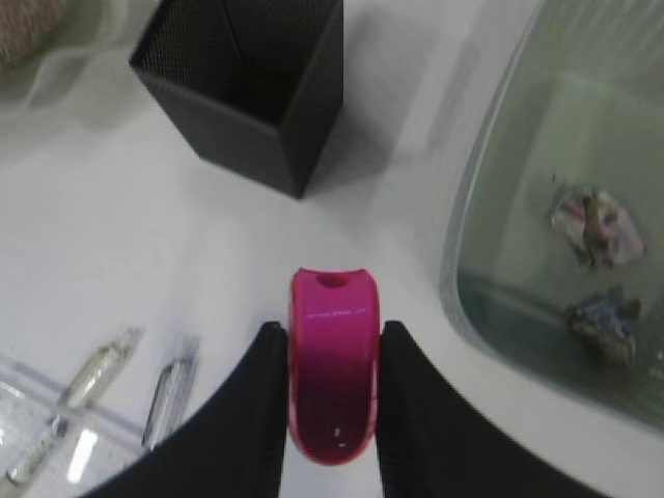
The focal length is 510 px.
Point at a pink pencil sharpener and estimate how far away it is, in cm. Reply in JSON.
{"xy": [334, 363], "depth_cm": 10.6}
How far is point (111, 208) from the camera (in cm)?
32.0
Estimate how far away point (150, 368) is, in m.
0.299
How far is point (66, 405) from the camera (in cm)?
28.7
